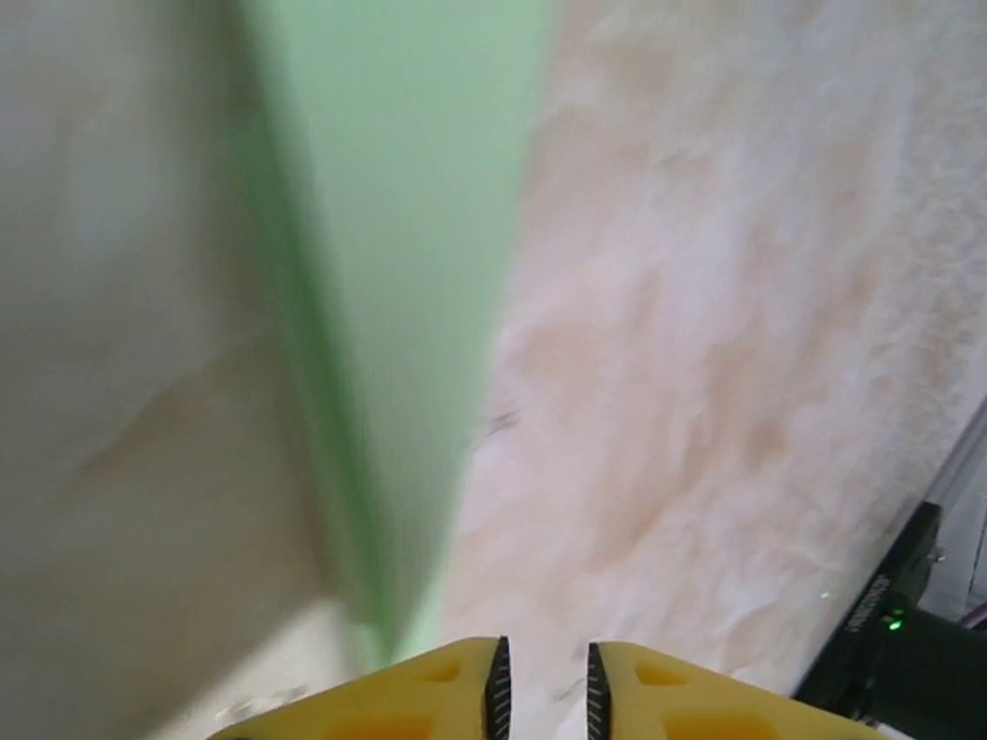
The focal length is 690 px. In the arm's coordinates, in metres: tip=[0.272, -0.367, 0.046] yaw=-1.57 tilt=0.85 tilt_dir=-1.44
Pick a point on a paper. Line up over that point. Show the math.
Paper: pixel (409, 261)
Where the gripper would land: (408, 585)
Error right in the picture ≈ 0.003 m
Error up in the picture ≈ 0.053 m
Picture right, in the arm's axes = (cos(yaw), sin(yaw)) = (cos(-1.57), sin(-1.57)) = (0.001, -1.000)
Picture up, in the arm's axes = (-sin(yaw), cos(yaw)) = (1.000, 0.001)
Move = error right · picture right + error up · picture up = 0.003 · (0.001, -1.000) + 0.053 · (1.000, 0.001) = (0.053, -0.003) m
New position = tip + move = (0.272, -0.367) + (0.053, -0.003) = (0.325, -0.370) m
Length of the move = √(0.053² + (-0.003)²) = 0.053 m
Lined up to begin with (within 0.02 m)? 0.053 ≥ 0.02, so no
